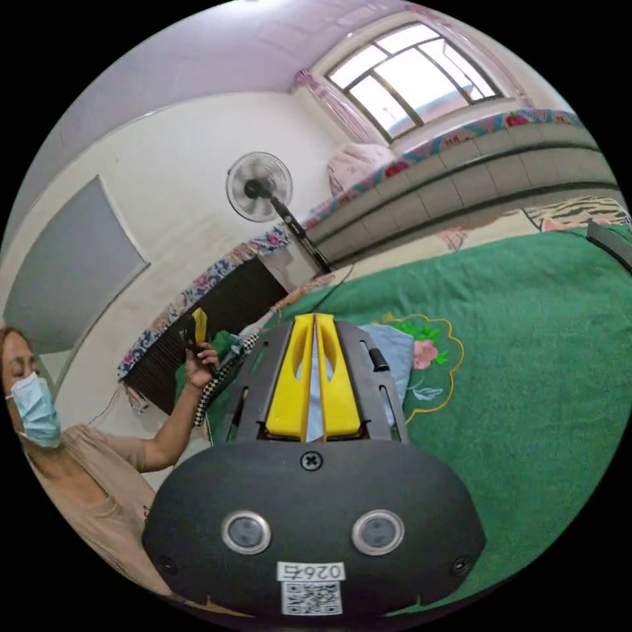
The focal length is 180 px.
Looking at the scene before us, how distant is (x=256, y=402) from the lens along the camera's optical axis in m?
0.066

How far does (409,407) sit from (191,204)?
2038mm

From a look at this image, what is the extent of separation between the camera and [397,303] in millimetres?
488

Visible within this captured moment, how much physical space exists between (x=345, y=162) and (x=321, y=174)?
398 mm

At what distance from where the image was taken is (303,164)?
77.56 inches

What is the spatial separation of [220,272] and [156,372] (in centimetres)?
93.8

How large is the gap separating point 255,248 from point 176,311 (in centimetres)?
82.8

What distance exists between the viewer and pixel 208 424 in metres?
0.621

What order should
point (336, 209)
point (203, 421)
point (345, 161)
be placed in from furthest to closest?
1. point (345, 161)
2. point (336, 209)
3. point (203, 421)

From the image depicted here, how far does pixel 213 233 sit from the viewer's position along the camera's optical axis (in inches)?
54.66

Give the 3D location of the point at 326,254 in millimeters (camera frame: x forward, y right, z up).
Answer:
(1727, 73, 635)

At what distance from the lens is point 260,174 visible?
1.019 meters

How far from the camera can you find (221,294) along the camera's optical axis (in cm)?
131.6

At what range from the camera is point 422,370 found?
296 millimetres

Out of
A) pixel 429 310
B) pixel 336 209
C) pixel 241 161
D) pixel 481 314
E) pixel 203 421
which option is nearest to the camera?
pixel 481 314

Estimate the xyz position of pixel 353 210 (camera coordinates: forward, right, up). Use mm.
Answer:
(1249, 262, 824)

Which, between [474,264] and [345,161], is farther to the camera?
[345,161]

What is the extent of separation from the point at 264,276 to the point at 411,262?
4.004 feet

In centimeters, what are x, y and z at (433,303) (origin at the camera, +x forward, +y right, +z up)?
(39.1, 27.4, 3.9)

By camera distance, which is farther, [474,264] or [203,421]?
[203,421]

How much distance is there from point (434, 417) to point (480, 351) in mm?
132

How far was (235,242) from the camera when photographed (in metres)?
1.492

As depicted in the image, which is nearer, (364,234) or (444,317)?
(444,317)
